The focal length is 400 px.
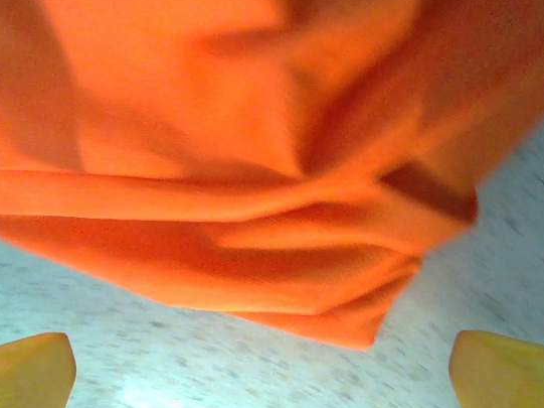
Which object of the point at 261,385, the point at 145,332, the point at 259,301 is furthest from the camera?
the point at 145,332

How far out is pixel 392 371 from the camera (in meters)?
0.178

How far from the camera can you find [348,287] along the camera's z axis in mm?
165

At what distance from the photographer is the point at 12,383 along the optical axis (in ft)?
0.232

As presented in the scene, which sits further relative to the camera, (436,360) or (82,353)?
(82,353)

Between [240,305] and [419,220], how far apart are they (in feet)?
0.274

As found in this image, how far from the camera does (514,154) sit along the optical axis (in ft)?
0.597

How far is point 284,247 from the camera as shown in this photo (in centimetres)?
16.7

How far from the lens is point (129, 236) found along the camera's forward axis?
6.79 inches

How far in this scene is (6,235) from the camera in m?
0.171

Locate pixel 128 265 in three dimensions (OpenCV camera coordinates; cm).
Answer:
(-6.3, 2.7, 17.0)

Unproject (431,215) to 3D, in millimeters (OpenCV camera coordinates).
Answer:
(67, 5, 168)

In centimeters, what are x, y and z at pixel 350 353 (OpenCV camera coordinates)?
(3.6, 6.9, 18.4)

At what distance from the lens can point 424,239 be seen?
0.171 meters

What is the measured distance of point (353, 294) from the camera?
168mm

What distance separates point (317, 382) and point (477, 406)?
10.9 centimetres

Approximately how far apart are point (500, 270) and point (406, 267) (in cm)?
4.2

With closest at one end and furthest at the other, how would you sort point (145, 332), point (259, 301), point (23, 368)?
point (23, 368) < point (259, 301) < point (145, 332)

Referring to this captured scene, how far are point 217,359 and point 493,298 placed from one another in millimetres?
132

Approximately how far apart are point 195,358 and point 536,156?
189 millimetres

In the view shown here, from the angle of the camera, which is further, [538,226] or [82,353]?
[82,353]

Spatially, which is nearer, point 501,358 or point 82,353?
point 501,358

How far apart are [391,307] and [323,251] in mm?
47
